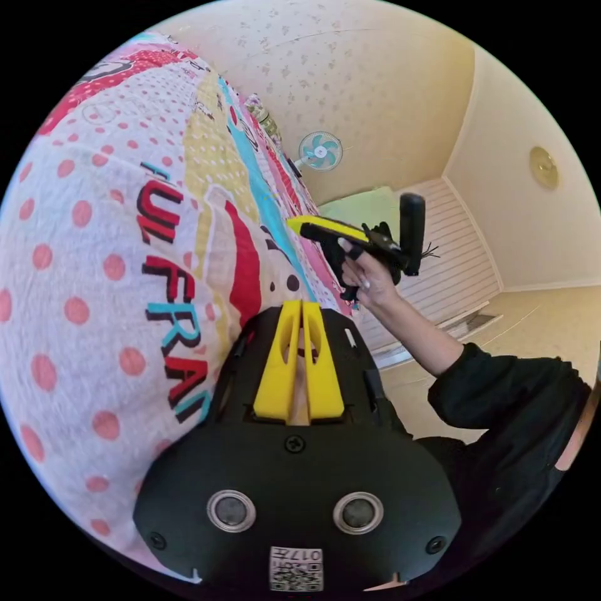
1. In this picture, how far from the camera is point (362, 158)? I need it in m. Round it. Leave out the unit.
1.43
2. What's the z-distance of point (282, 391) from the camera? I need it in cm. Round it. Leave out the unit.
7
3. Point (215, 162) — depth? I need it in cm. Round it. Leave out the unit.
15
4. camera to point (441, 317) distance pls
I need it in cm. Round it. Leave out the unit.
193
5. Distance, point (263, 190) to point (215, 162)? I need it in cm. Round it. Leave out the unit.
15
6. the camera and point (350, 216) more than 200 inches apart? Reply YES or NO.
NO
